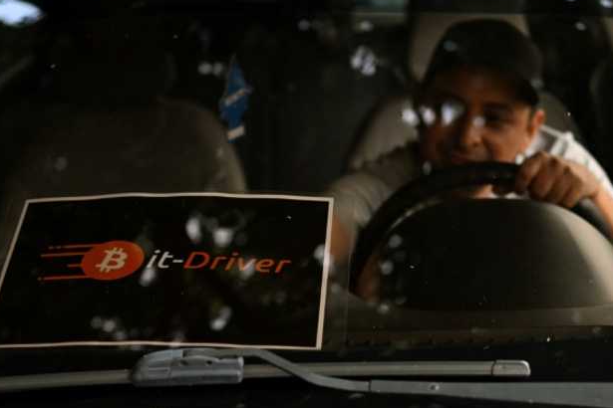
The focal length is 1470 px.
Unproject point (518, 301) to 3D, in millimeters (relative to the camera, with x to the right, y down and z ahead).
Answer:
(315, 145, 2199)

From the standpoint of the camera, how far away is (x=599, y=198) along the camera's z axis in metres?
2.51

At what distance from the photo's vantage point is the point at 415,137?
266 cm

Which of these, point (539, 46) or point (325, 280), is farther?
point (539, 46)

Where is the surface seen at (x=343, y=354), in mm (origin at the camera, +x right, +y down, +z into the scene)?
(51, 210, 2046)

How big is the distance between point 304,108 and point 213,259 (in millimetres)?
615

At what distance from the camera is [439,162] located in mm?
2583

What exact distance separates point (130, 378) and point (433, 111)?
95 cm

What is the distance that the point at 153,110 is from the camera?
2.59m

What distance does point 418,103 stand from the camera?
2.72m

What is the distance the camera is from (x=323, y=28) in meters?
2.74

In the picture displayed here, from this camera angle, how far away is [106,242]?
223 cm

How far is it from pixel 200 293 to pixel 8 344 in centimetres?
29

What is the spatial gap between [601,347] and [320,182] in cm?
68

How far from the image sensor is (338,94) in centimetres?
276

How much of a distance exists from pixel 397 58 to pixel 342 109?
0.46ft

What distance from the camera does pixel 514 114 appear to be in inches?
105

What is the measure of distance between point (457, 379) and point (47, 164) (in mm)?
909

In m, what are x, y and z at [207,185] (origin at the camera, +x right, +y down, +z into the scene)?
(-0.16, -0.03, 2.40)

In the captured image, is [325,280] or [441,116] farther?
[441,116]

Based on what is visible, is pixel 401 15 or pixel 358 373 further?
pixel 401 15
